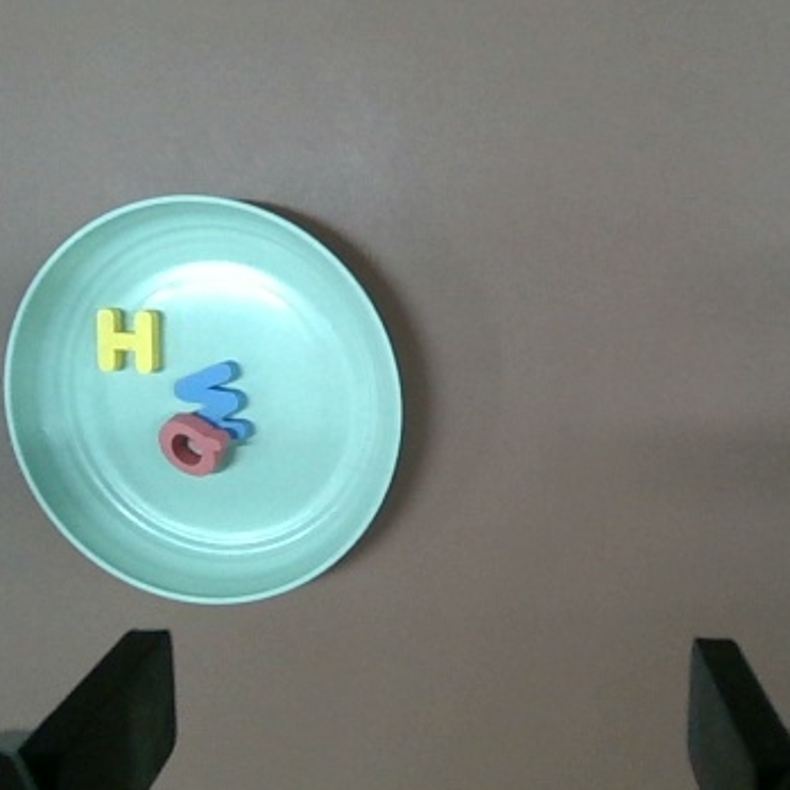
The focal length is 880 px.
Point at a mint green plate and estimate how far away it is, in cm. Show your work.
Position in the image: (247, 293)
Opposite edges: (203, 198), (203, 600)
Apparent span = 600 - 198 = 402 px
True span ~ 19.8 cm
Distance = focal length * true span / apparent span = 880 * 19.8 / 402 = 43.3 cm
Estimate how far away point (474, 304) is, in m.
0.42
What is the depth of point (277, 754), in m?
0.47
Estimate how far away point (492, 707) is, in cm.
45.2
